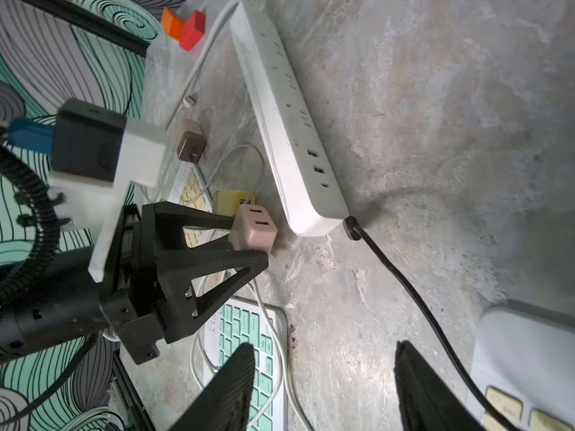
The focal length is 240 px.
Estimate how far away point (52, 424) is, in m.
0.565
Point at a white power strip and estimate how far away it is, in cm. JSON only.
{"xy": [289, 131], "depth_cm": 17.8}
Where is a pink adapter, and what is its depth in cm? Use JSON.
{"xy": [254, 229], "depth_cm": 21.2}
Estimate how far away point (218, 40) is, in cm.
33.1
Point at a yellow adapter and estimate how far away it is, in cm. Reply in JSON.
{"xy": [229, 202], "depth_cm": 25.4}
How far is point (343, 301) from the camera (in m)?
0.184
